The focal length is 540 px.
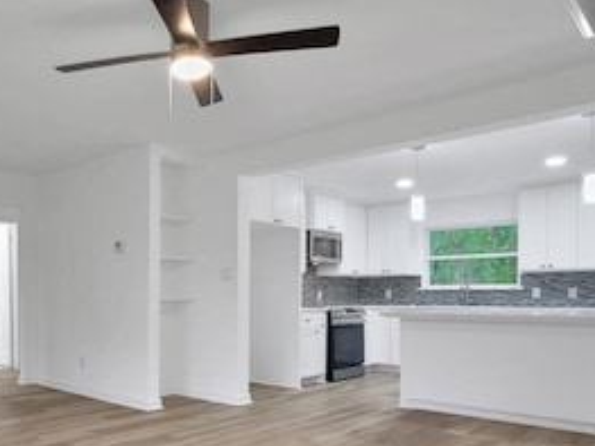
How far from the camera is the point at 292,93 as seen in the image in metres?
3.92

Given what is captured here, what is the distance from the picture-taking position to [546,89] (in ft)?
13.0

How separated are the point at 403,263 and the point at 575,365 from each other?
3.76m

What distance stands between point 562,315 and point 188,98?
3324 mm

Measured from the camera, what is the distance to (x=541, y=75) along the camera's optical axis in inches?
156

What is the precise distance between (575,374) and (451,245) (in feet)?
12.3

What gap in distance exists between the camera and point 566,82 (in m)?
3.91

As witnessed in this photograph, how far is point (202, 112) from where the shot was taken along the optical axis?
4.14 m

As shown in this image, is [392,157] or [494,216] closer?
[392,157]

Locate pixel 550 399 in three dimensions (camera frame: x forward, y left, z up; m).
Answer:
(4.79, -1.93, -1.46)

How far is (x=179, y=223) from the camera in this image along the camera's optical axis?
18.8 feet

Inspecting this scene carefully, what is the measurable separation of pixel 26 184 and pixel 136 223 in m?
1.99

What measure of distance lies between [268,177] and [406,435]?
2998 millimetres

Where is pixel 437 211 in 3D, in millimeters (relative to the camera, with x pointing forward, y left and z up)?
(8401, -1805, 68)

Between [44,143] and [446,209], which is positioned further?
[446,209]

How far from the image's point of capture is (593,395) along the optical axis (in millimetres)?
4633

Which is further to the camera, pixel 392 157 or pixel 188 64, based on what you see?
pixel 392 157

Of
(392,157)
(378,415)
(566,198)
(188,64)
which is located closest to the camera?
(188,64)

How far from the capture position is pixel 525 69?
383 centimetres

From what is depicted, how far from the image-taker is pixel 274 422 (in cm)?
441

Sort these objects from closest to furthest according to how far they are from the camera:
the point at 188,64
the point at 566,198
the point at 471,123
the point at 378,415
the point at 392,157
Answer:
the point at 188,64, the point at 471,123, the point at 378,415, the point at 392,157, the point at 566,198

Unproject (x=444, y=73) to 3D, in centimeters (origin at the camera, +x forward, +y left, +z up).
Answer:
(380, -81, 87)

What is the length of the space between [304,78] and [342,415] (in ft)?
9.48
